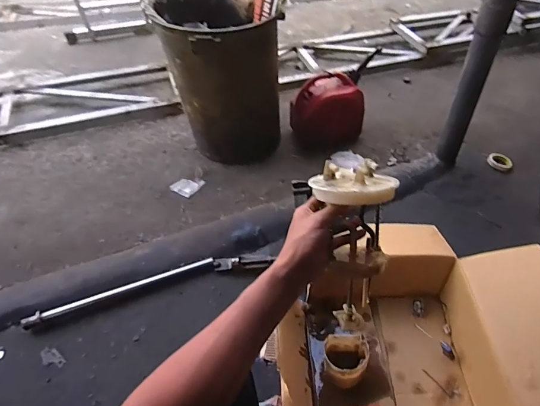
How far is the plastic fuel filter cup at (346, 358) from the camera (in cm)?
89.4
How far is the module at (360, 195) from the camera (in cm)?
53.7
